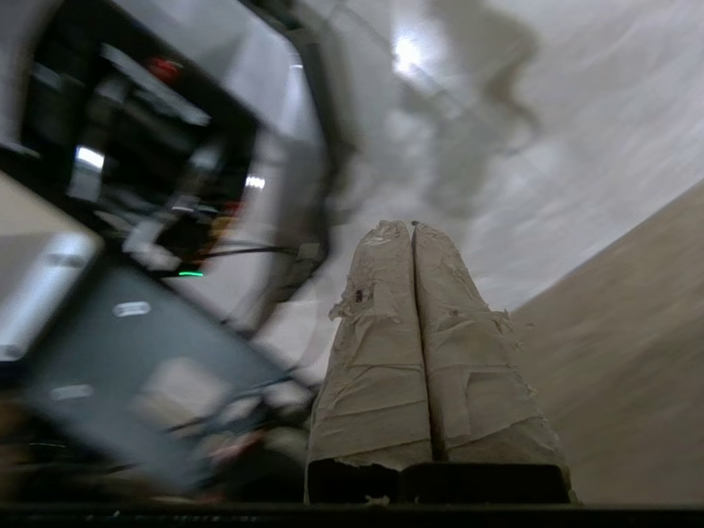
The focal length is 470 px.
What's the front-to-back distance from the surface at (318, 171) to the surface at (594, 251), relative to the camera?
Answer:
0.200 metres
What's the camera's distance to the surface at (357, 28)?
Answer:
0.708 metres
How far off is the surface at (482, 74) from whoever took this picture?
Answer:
0.688 metres
